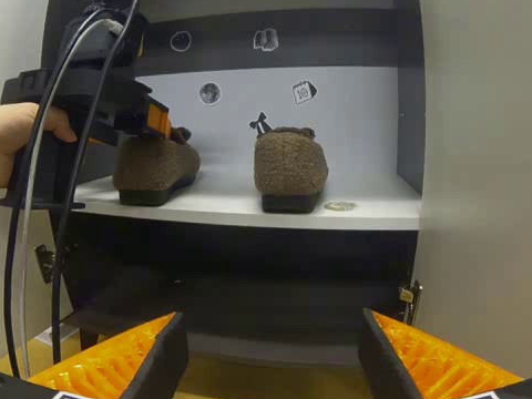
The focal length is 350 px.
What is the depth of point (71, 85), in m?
0.246
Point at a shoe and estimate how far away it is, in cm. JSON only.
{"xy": [290, 165], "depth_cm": 35.3}
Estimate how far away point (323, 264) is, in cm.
60.2
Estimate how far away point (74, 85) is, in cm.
24.7
